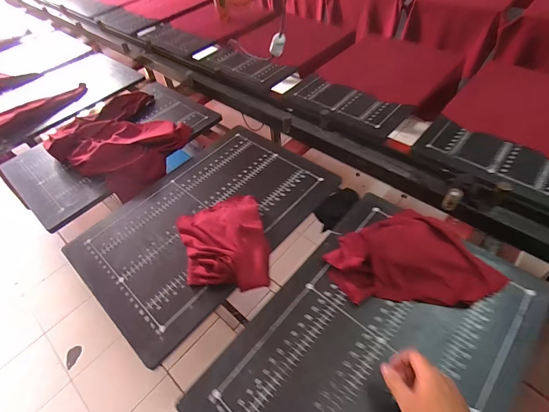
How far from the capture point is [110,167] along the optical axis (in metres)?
0.91

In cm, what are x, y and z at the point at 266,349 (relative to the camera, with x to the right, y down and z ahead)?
(-1.5, 25.8, 55.0)

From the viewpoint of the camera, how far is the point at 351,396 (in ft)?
1.62

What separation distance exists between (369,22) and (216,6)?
38.42 inches

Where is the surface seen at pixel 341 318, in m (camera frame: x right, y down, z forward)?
(0.125, 0.209, 0.569)

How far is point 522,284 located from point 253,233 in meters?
0.54

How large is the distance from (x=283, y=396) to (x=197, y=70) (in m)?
1.10

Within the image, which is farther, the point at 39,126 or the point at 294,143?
the point at 39,126

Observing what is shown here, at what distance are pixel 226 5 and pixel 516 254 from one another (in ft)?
5.58

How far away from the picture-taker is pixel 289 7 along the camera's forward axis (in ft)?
7.14

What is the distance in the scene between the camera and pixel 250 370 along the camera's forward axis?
532 millimetres

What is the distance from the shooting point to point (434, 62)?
171.7 cm

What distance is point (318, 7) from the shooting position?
201.9cm

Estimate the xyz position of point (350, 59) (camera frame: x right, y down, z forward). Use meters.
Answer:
(0.476, -0.927, 1.933)

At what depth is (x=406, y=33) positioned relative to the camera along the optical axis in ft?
5.74

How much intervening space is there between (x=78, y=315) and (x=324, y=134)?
62.79 inches

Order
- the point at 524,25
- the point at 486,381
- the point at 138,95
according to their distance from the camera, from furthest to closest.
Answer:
the point at 524,25
the point at 138,95
the point at 486,381

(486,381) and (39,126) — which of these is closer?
(486,381)

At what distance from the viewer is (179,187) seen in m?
0.83

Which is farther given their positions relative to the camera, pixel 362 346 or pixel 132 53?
pixel 132 53

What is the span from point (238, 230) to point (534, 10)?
5.787 ft

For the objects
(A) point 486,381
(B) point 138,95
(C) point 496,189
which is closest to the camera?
(A) point 486,381

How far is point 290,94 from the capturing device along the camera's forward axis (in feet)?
3.61
